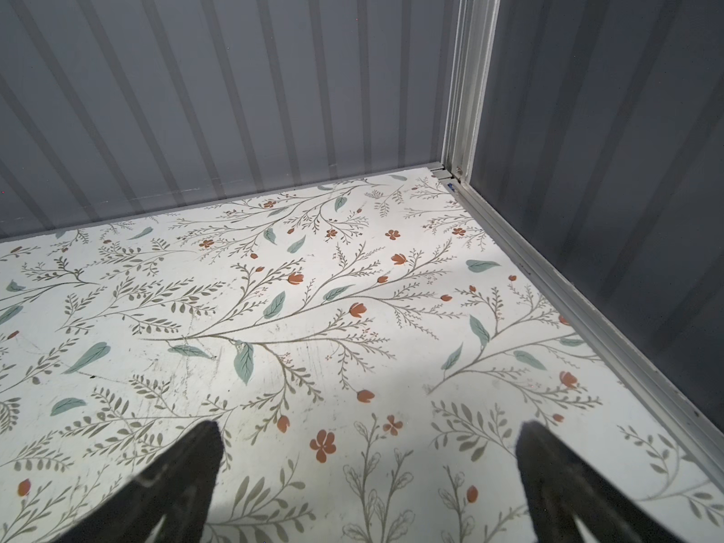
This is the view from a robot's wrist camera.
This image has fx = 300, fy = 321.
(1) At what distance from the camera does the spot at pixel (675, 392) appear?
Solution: ~24.2 centimeters
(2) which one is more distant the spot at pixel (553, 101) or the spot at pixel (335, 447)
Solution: the spot at pixel (553, 101)
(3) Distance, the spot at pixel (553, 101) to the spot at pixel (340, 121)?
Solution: ~26.4 centimeters
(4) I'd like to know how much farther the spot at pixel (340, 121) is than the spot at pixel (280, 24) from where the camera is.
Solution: ~8.3 centimeters
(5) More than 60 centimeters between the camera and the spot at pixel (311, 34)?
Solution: no
